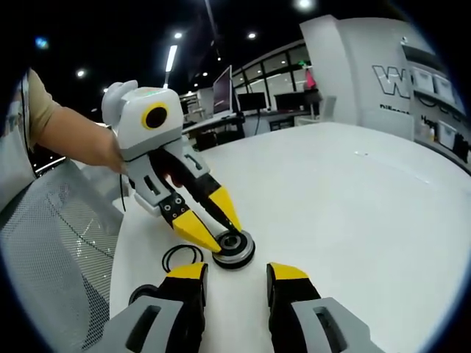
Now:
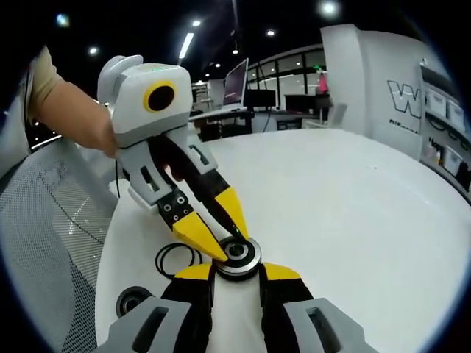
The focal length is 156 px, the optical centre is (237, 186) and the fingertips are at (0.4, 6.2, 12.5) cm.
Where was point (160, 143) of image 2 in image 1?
[159, 155]
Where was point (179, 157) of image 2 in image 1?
[177, 165]
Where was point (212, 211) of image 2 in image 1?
[208, 209]
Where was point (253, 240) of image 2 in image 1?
[246, 232]
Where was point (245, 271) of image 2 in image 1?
[239, 259]
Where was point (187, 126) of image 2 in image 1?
[181, 138]
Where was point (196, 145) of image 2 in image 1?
[190, 154]
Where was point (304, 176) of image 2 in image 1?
[295, 171]
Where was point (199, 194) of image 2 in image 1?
[196, 196]
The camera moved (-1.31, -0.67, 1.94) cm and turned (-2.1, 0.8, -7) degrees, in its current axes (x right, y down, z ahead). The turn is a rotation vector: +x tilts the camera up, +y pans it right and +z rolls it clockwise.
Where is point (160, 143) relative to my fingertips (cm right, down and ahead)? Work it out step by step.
Same point in image 1: (159, 155)
Lens distortion: too large to triangulate
Estimated depth ≈ 13.6 cm
Right of the camera ≈ -7.5 cm
Down from the camera ≈ -4.3 cm
Offset = (right, down, depth) - fingertips = (-7.5, -4.3, 13.6) - (0.4, 6.2, 12.5) = (-7.9, -10.5, 1.1) cm
Between the fingers? no
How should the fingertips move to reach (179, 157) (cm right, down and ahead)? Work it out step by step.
Same point in image 1: (177, 165)
Lens distortion: small
Corrected for the turn = (177, 165) rotated by (2.1, -0.8, 7) degrees = (177, 152)
Disparity in y = 152 - 157 = -5 px, too small to triangulate
Estimated depth ≈ 13.9 cm
Right of the camera ≈ -5.4 cm
Down from the camera ≈ -2.8 cm
Offset = (right, down, depth) - fingertips = (-5.4, -2.8, 13.9) - (0.4, 6.2, 12.5) = (-5.8, -9.0, 1.4) cm
Between the fingers? no
